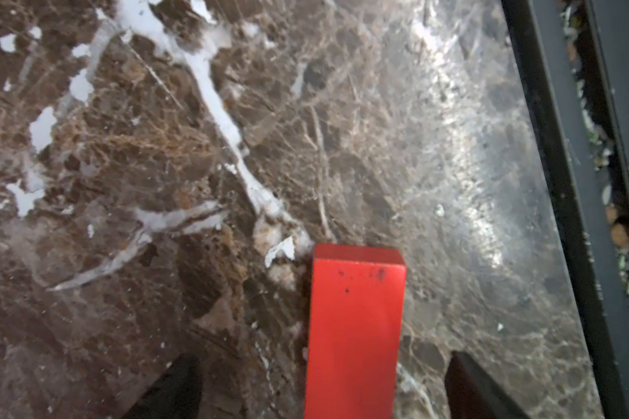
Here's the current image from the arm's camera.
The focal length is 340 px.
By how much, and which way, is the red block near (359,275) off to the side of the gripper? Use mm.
right by 12 mm
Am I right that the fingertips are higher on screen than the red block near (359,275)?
no
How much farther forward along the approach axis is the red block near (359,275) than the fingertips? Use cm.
2.0 cm
